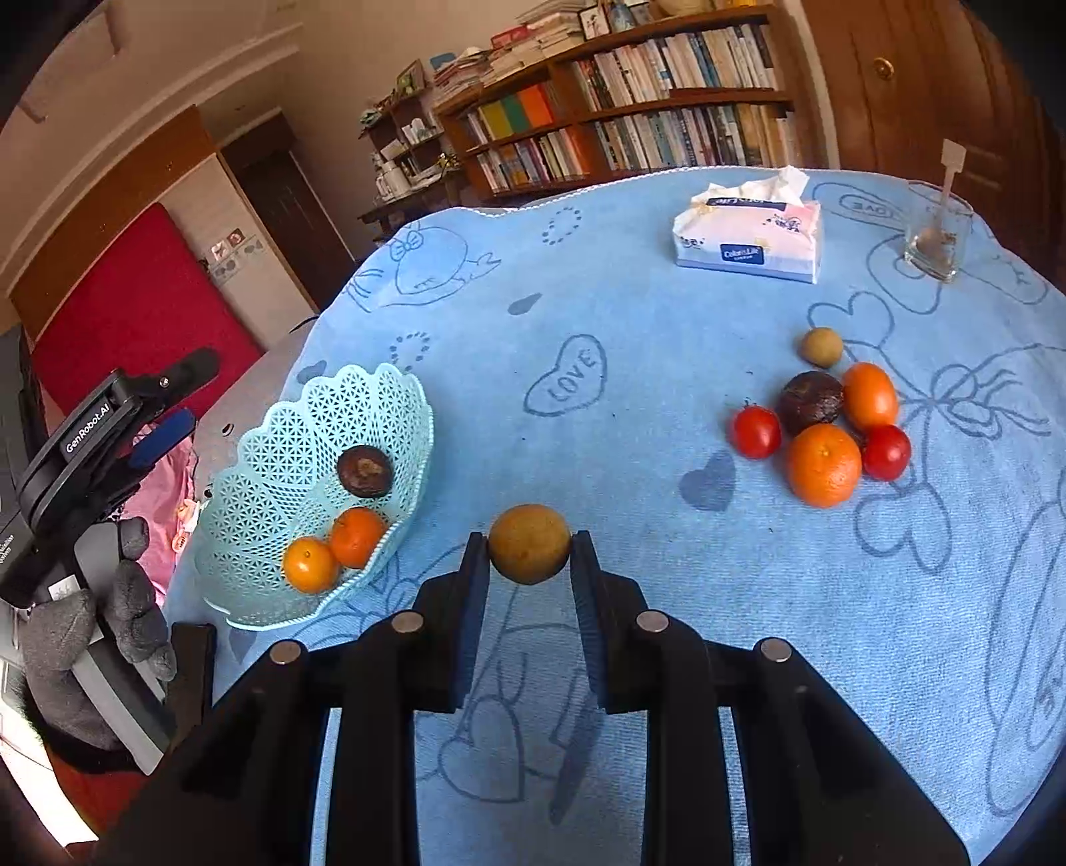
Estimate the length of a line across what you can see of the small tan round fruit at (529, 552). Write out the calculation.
Real size ≈ 2.4 cm
Edges: (529, 504), (529, 584)
Size in the image = 584 - 504 = 80 px
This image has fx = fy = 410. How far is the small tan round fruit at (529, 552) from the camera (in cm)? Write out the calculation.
Distance = focal length * real size / size in the image = 410 * 2.4 / 80 = 12.3 cm
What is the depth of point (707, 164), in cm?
101.4
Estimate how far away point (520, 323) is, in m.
0.354
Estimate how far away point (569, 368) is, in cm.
29.2
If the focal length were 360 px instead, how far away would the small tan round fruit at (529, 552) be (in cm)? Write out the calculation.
Distance = focal length * real size / size in the image = 360 * 2.4 / 80 = 10.8 cm
